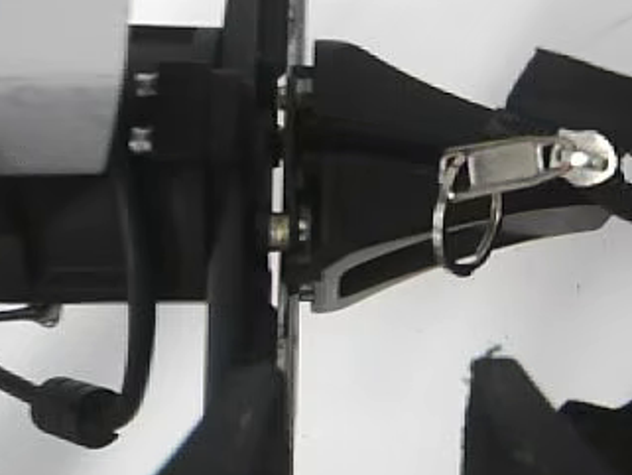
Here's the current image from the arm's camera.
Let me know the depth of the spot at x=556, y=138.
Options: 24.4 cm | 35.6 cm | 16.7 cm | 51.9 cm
16.7 cm
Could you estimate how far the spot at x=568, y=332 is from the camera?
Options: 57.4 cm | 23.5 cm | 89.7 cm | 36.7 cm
36.7 cm
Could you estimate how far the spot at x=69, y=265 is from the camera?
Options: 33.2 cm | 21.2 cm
21.2 cm
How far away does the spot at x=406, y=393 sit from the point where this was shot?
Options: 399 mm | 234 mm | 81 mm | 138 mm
399 mm
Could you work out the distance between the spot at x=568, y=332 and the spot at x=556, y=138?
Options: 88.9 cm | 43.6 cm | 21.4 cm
21.4 cm
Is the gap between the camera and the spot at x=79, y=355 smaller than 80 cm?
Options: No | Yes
Yes
